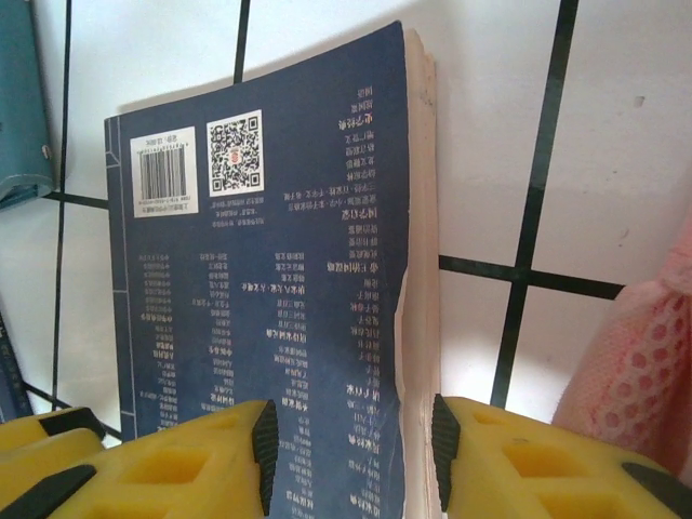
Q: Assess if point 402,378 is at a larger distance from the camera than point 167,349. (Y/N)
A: N
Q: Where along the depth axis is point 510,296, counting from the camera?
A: That's 11.0 cm.
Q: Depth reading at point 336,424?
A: I'd say 12.2 cm.
